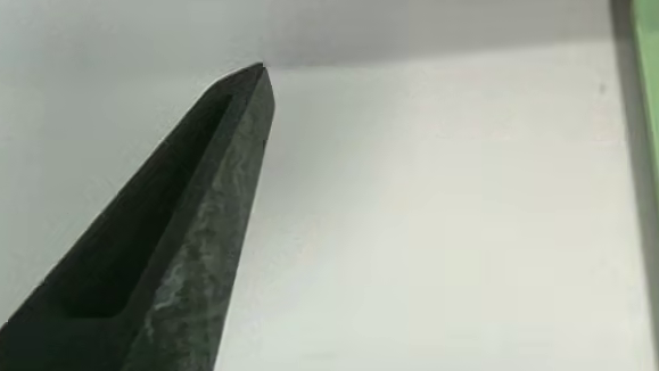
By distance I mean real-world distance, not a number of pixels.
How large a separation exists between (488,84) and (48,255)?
0.210 metres

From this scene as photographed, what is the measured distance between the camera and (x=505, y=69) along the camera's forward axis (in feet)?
1.087

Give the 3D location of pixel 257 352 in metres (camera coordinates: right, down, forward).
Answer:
(-0.028, 0.070, 0.333)

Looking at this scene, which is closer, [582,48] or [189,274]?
[189,274]

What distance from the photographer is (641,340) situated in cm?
30.3

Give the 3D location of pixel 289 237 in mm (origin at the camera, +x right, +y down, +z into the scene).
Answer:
(-16, 22, 338)

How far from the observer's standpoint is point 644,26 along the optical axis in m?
0.318

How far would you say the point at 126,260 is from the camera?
0.091 m

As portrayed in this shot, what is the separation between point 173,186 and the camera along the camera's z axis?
100mm

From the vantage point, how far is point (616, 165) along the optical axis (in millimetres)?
316

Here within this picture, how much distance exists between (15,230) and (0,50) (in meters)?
0.086

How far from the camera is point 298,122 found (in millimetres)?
346

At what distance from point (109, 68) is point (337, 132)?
0.112m

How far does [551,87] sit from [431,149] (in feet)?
0.206

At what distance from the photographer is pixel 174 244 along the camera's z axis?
90mm

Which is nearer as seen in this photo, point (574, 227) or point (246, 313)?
point (574, 227)

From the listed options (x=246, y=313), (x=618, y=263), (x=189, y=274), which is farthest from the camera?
(x=246, y=313)

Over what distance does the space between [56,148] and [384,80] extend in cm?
15.2

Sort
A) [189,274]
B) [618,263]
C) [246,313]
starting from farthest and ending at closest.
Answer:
[246,313], [618,263], [189,274]

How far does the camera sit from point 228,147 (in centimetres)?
10.7

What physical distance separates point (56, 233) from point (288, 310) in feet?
0.361

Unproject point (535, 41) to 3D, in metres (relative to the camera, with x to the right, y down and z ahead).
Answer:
(0.096, -0.067, 0.331)
